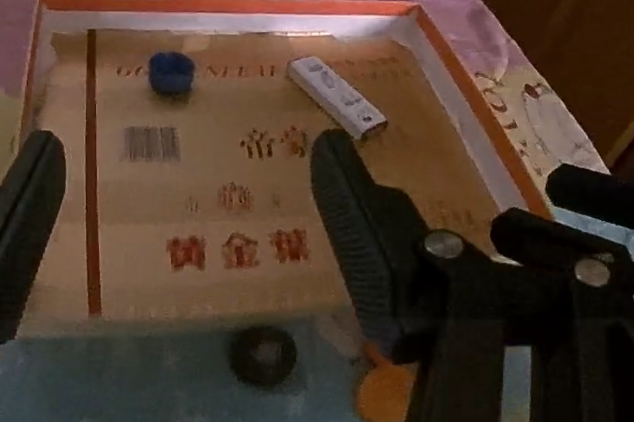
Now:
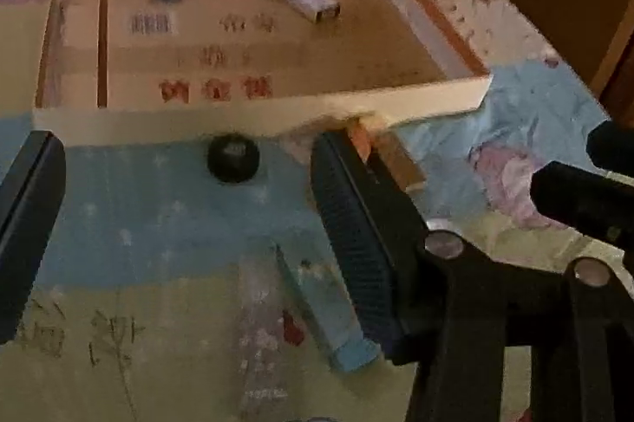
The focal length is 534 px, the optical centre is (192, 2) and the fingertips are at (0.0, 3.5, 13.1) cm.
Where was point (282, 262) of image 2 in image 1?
out of view
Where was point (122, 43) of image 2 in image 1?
[116, 174]
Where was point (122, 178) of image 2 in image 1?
[125, 384]
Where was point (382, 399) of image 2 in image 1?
out of view
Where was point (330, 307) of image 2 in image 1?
out of view
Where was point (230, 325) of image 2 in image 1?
out of view
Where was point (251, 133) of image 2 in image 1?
[284, 318]
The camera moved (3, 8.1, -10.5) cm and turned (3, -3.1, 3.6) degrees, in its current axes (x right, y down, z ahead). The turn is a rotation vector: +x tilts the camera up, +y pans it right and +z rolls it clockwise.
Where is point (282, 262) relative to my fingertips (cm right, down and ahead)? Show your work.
Match in image 1: out of view, so can't triangulate
Estimated depth ≈ 23.9 cm
Right of the camera ≈ 4.5 cm
Down from the camera ≈ 12.9 cm
Offset = (right, down, depth) - fingertips = (4.5, 12.9, 23.9) - (0.0, 3.5, 13.1) = (4.5, 9.4, 10.8) cm
Is that point where the fingertips would close? no
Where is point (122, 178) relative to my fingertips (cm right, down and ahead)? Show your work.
Match in image 1: (125, 384)
Lens distortion: too large to triangulate
Estimated depth ≈ 28.7 cm
Right of the camera ≈ -3.9 cm
Down from the camera ≈ 9.9 cm
Offset = (right, down, depth) - fingertips = (-3.9, 9.9, 28.7) - (0.0, 3.5, 13.1) = (-3.9, 6.4, 15.6) cm
Is that point where the fingertips would close? no
